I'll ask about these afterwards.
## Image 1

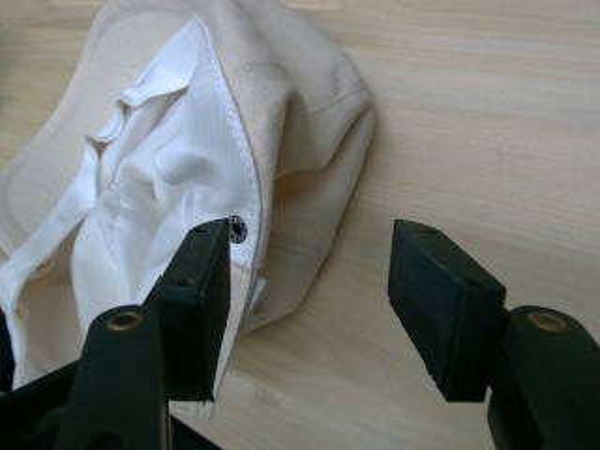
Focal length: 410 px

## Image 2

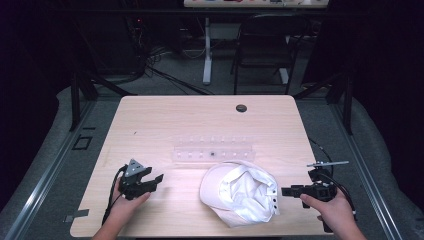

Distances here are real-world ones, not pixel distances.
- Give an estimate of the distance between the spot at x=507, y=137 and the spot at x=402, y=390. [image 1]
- 116 mm
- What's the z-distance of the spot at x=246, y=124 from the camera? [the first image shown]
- 127 mm
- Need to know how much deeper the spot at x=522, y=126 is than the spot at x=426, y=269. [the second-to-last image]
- 92 mm
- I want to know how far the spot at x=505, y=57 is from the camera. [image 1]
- 184 mm
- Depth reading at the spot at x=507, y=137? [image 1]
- 177 mm
